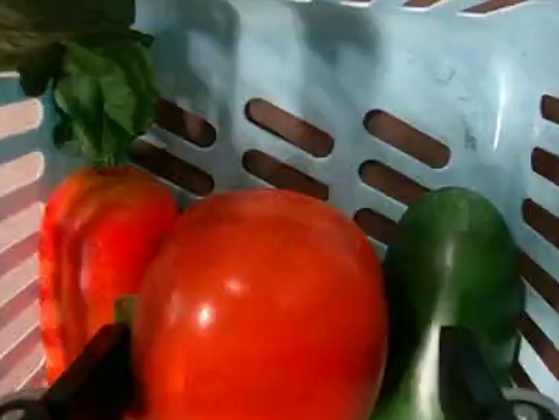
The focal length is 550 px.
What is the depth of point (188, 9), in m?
0.18
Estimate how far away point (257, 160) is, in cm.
19.2
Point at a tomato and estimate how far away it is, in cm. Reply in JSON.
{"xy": [254, 337], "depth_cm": 12.6}
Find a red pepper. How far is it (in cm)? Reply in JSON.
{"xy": [91, 238], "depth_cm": 15.3}
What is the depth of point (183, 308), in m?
0.13
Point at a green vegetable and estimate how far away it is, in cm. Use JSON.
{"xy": [452, 280], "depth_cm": 16.2}
